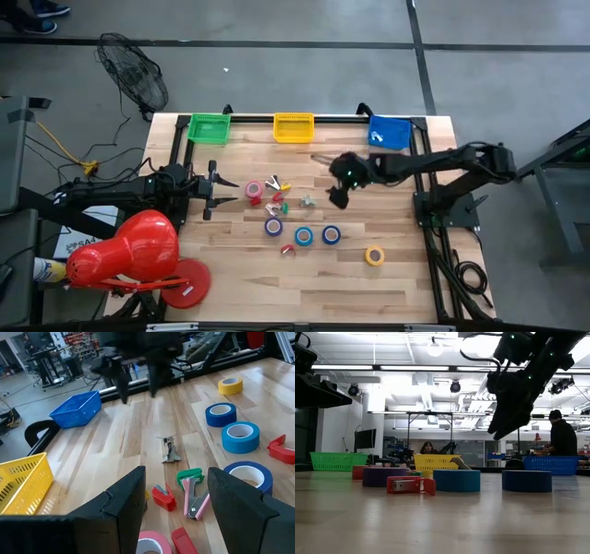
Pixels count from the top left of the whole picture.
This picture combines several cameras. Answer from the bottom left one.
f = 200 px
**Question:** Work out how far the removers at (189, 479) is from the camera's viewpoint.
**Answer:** 28.1 centimetres.

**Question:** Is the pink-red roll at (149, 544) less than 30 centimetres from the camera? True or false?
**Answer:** True.

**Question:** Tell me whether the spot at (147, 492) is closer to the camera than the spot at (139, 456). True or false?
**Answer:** True.

